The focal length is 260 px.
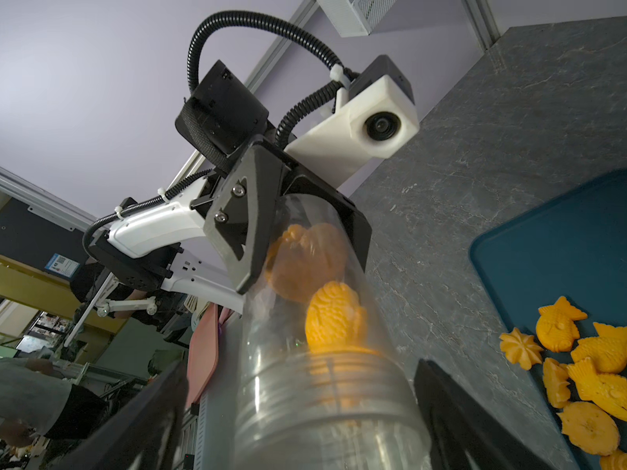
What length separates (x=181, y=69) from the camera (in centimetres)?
54.6

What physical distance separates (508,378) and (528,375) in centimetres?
2.0

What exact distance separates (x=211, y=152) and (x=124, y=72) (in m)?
0.520

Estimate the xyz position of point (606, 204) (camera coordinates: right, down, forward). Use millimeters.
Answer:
(375, -37, 358)

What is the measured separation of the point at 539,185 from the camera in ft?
1.402

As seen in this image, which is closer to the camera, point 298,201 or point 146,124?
point 298,201

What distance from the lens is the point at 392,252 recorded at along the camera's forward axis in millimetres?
568

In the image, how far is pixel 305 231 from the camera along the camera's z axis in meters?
0.132

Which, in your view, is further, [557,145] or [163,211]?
[557,145]

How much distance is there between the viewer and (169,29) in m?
0.509

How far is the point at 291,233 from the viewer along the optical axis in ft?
0.428

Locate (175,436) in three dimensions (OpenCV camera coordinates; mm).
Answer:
(-48, 65, 90)

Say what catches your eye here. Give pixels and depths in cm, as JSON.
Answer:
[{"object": "tray", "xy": [593, 252], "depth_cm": 34.5}]

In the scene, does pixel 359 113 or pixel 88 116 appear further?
pixel 88 116

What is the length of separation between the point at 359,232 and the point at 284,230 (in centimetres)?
7.2

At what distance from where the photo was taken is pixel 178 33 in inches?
20.34

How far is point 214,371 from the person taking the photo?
2.727 ft

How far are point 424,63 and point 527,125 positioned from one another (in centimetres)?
29.7
